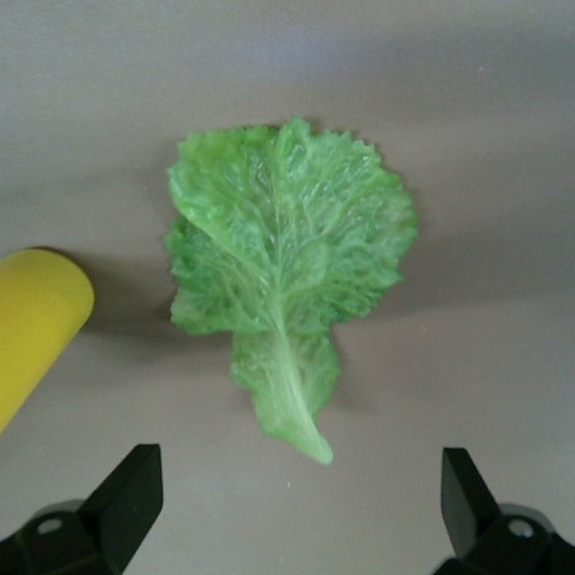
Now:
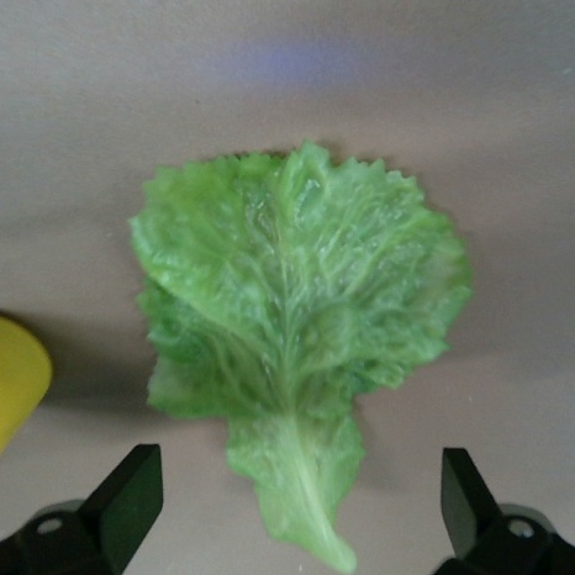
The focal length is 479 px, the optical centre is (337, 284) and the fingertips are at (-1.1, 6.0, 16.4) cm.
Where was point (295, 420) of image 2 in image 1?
[285, 333]
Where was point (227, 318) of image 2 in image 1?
[235, 247]
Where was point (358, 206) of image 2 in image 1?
[332, 166]
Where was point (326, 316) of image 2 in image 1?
[308, 248]
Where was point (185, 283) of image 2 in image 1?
[206, 217]
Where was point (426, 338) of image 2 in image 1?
[384, 268]
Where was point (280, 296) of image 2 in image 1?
[274, 235]
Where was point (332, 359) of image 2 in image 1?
[313, 281]
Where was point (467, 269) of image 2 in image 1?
[413, 215]
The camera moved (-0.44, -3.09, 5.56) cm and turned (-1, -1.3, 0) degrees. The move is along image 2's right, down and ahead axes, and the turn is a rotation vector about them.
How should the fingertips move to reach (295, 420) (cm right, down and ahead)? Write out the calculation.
In image 1: (285, 333)
Lens distortion: small
Corrected for the turn = (285, 333) rotated by (1, 1.3, 0) degrees = (296, 324)
Shift in y = 324 - 420 = -96 px
Pixels from centre = 324 - 284 = 40 px
Depth = (focal length × move down - pixels from centre × move ahead) / shift = (479 × (-3.09) - 40 × 5.56) / (-96) = (-1480.11 - 222.4) / (-96) = -1702.51 / (-96) = 17.7 cm
Right of the camera = (x - centre x) × depth / focal length = (295 - 337) × 17.7 / 479 = -1.6 cm
Down from the camera = (y - centre y) × depth / focal length = (420 - 284) × 17.7 / 479 = 5.0 cm
From the fingertips = (right, down, depth) - fingertips = (-1.6, 5.0, 17.7) - (-1.1, 6.0, 16.4) = (-0.5, -1.0, 1.3) cm
Between the fingers? maybe
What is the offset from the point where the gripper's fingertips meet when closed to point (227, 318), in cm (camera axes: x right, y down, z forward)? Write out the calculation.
In image 1: (235, 247)
Lens distortion: small
Corrected for the turn = (235, 247) rotated by (1, 1.3, 0) degrees = (246, 239)
Shift in y = 239 - 318 = -79 px
Pixels from centre = 239 - 284 = -45 px
Depth = (focal length × move down - pixels from centre × move ahead) / shift = (479 × (-3.09) - (-45) × 5.56) / (-79) = (-1480.11 - (-250.2)) / (-79) = -1229.91 / (-79) = 15.6 cm
Right of the camera = (x - centre x) × depth / focal length = (227 - 337) × 15.6 / 479 = -3.6 cm
Down from the camera = (y - centre y) × depth / focal length = (318 - 284) × 15.6 / 479 = 1.1 cm
From the fingertips = (right, down, depth) - fingertips = (-3.6, 1.1, 15.6) - (-1.1, 6.0, 16.4) = (-2.5, -4.9, -0.8) cm
Between the fingers? no
